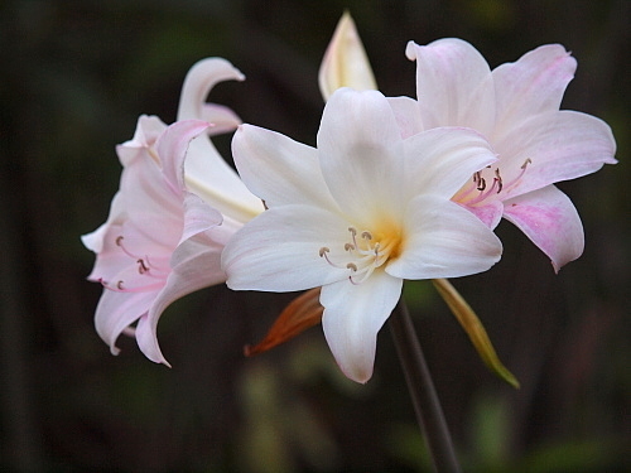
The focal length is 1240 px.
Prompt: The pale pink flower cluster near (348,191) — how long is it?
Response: 0.165 metres

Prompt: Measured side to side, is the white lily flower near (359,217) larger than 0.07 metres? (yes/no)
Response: Yes

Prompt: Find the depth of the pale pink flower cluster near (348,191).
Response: 0.393 metres

